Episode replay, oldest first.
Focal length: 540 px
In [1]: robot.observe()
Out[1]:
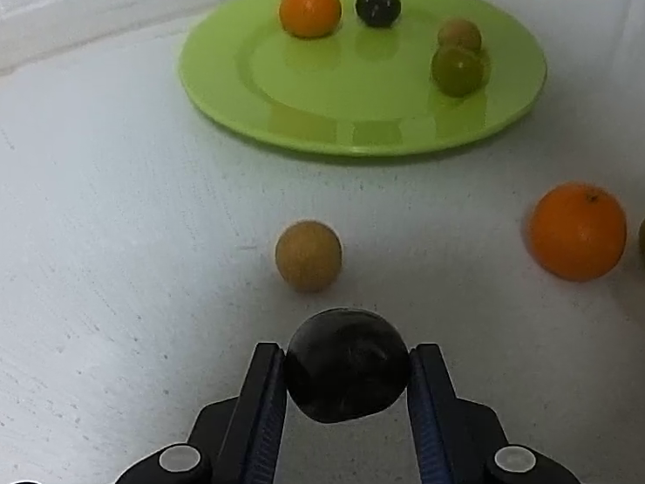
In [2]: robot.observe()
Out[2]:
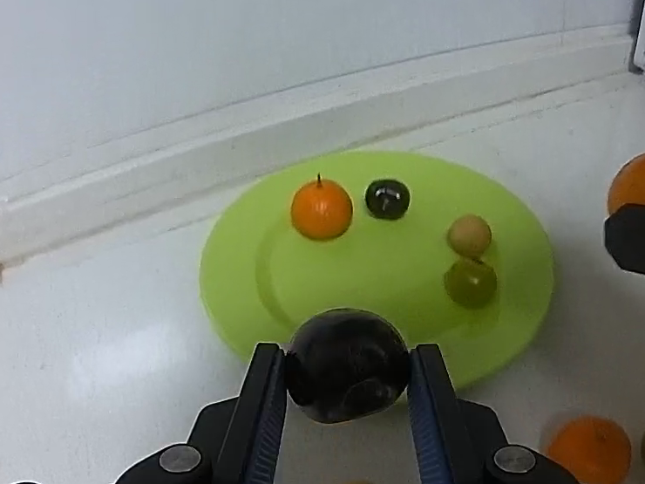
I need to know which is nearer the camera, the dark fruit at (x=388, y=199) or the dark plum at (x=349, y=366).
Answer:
The dark plum is closest.
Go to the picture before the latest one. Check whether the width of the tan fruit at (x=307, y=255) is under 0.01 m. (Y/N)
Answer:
N
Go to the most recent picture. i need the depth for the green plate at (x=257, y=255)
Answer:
The green plate at (x=257, y=255) sits about 0.33 m away.
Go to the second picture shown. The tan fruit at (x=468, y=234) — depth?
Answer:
About 0.33 m.
